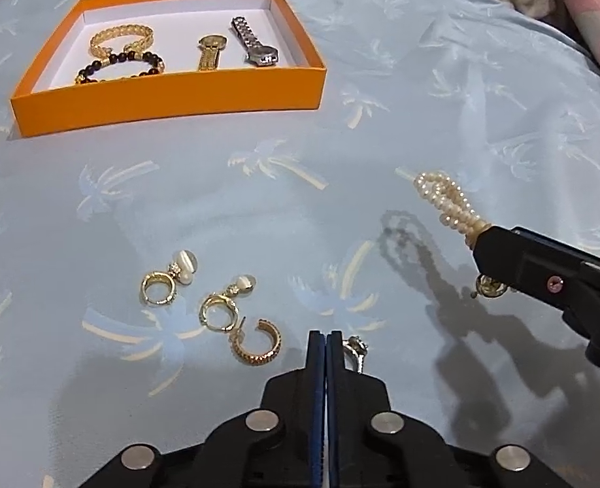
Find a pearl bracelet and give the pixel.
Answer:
(447,199)

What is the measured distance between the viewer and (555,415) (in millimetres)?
134

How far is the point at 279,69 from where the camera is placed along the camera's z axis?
231 mm

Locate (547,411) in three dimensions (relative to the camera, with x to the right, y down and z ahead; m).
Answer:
(0.103, 0.072, 0.136)

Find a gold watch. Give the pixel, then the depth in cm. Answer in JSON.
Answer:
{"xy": [208, 53], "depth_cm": 29.4}

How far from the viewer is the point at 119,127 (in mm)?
226

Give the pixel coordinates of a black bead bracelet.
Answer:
(121, 66)

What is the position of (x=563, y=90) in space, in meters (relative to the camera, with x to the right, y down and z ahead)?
(0.318, -0.187, 0.386)

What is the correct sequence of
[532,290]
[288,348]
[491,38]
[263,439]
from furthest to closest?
[491,38]
[288,348]
[532,290]
[263,439]

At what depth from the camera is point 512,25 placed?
48.1cm

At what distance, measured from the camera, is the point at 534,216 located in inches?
8.47

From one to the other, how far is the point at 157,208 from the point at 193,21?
253mm

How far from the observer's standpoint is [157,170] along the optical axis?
0.204m

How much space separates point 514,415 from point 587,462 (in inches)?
1.79

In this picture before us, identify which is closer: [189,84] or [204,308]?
[204,308]

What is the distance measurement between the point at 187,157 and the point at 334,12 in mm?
279

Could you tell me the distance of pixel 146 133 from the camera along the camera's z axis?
0.736ft

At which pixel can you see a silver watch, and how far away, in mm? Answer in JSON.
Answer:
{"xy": [254, 41], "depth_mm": 311}

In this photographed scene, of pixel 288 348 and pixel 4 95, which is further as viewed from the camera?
pixel 4 95

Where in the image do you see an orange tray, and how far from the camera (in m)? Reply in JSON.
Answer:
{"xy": [169, 100], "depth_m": 0.227}

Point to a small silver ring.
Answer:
[355,349]

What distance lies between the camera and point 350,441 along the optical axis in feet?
0.242

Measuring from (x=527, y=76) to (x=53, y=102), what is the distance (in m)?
0.464
